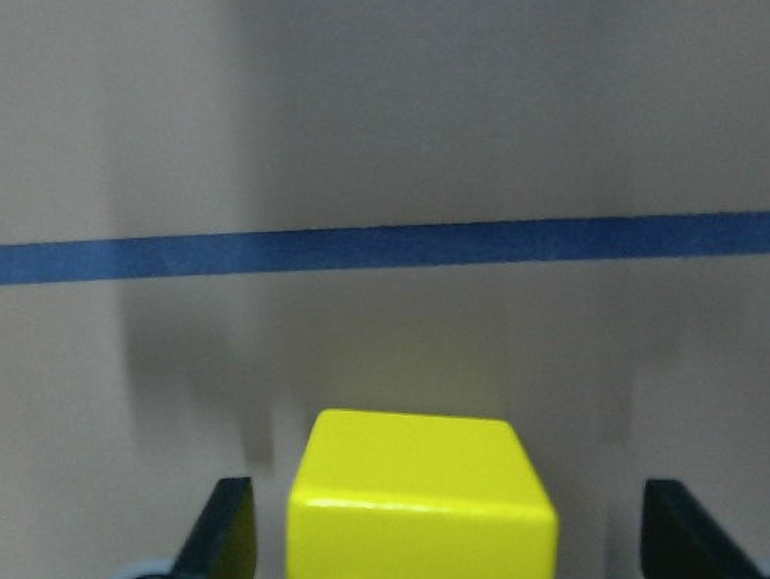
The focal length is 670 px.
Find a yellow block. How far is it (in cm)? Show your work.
Pixel: (420, 526)
Edges: (286, 518), (557, 518)
Apparent span = 557 - 286 = 271 px
Actual span ≈ 5.2 cm
Depth = focal length · actual span / apparent span = 670 · 5.2 / 271 = 12.9 cm
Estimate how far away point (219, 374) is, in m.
0.177
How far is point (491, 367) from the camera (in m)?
0.176
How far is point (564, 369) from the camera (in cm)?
17.5
